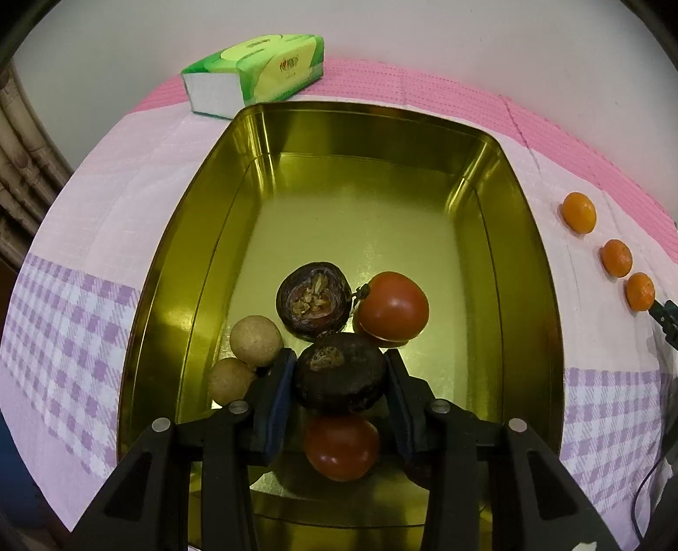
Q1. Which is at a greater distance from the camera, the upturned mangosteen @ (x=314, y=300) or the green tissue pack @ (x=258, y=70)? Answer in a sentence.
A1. It would be the green tissue pack.

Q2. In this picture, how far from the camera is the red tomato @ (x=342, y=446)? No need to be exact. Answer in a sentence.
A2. The depth is 3 in.

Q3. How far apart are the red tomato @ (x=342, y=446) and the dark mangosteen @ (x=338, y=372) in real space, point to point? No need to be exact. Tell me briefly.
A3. roughly 1 in

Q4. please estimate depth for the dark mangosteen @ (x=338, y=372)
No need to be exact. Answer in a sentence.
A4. The dark mangosteen @ (x=338, y=372) sits about 4 in away.

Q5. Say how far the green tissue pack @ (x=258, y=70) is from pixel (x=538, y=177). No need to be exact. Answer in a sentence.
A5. My estimate is 11 in.

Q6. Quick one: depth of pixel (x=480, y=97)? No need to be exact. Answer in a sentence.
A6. It's 11 in away.

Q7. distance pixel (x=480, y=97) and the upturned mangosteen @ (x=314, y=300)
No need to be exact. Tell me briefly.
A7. About 14 in apart.

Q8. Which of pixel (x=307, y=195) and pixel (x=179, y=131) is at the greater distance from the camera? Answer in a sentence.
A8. That's pixel (x=179, y=131).

